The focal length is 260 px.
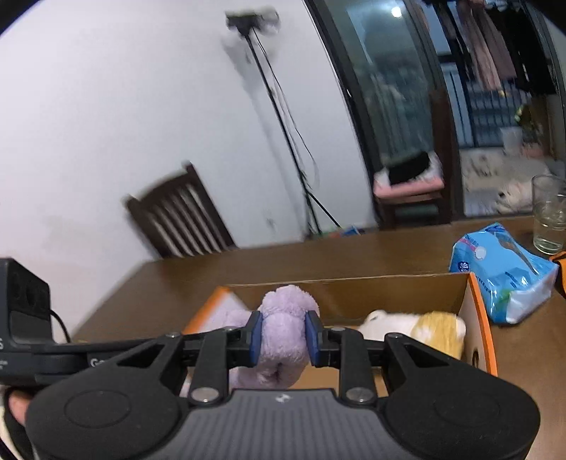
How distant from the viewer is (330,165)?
1.661 m

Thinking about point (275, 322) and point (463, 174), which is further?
point (463, 174)

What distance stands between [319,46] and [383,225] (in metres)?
1.281

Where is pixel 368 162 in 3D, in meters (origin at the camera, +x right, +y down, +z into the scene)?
(0.571, -0.636, 1.643)

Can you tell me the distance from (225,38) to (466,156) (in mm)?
2609

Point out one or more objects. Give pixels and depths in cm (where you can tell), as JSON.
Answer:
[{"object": "purple plush toy", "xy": [285, 326], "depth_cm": 12.9}, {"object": "drinking glass", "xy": [548, 216]}]

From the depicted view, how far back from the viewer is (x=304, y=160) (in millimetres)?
1670

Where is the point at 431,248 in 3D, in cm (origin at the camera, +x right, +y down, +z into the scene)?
(24.3, -1.2, 38.6)

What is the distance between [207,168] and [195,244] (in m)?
0.421

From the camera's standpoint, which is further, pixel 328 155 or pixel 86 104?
pixel 328 155

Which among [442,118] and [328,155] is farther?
[328,155]

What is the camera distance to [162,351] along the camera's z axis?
0.078 meters

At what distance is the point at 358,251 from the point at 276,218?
132.0cm

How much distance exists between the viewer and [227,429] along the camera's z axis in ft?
0.143

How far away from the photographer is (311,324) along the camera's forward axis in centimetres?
12.0

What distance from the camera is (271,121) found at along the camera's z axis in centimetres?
163.2

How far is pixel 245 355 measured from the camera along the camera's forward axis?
0.312ft

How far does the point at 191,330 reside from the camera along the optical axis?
0.316 metres
